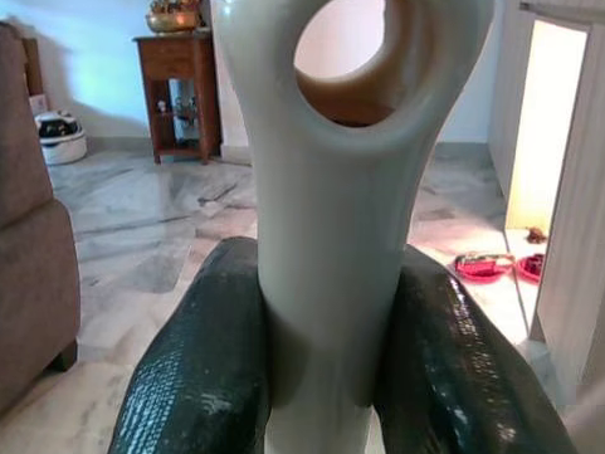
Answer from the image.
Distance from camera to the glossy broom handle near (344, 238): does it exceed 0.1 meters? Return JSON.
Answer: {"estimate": false}
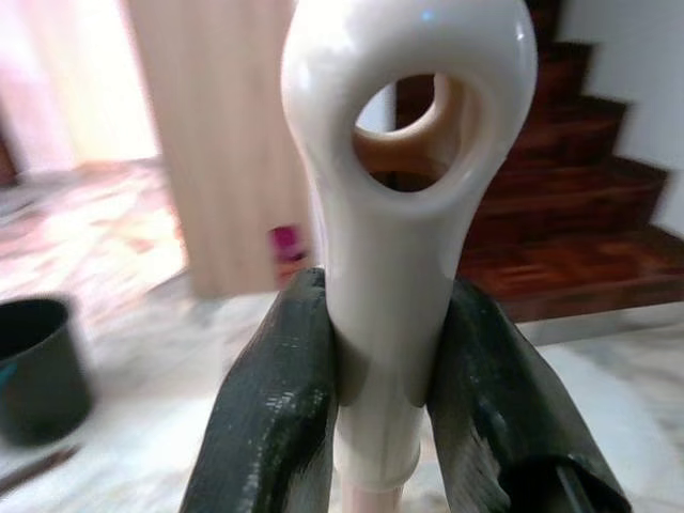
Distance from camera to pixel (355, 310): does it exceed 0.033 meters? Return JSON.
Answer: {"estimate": true}
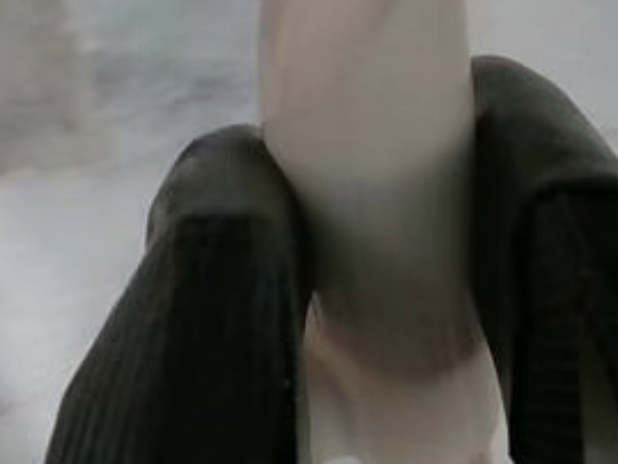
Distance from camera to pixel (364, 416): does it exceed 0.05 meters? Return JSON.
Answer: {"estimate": true}
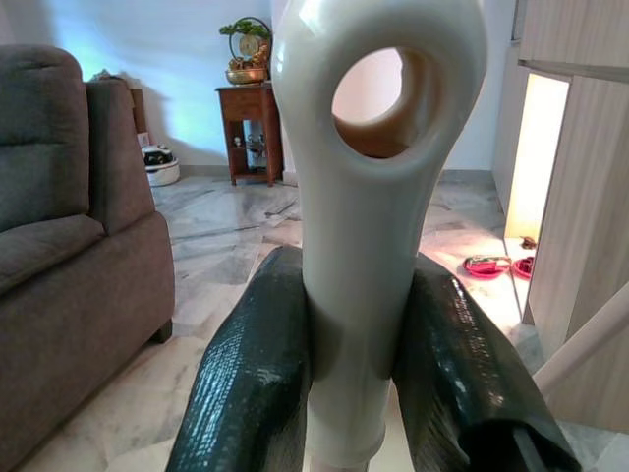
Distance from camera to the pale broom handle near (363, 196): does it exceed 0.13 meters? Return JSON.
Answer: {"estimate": false}
